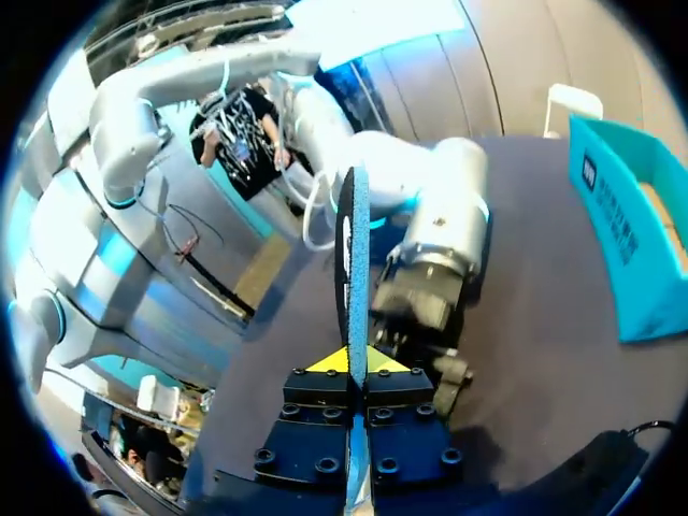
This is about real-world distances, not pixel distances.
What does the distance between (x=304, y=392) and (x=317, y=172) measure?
36.3 cm

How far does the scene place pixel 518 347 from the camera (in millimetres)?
204

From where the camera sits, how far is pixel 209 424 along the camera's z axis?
293 millimetres

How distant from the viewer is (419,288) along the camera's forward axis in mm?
205

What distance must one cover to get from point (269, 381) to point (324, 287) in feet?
0.640

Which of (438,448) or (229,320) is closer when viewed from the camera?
(438,448)

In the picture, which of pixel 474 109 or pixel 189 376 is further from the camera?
pixel 474 109

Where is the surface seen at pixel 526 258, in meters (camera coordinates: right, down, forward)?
(0.242, -0.009, 0.264)

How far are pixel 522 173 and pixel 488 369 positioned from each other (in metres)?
0.408

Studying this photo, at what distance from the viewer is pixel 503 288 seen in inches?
10.17

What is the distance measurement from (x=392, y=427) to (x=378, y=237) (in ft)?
1.270

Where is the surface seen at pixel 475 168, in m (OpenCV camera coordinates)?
(0.149, -0.123, 0.243)

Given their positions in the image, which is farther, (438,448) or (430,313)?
(430,313)

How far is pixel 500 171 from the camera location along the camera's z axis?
1.311ft

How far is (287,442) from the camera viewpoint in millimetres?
52

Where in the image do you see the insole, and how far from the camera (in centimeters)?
(354, 259), 8.6 centimeters

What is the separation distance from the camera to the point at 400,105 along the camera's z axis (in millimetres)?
1625

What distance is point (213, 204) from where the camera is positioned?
74.18 inches
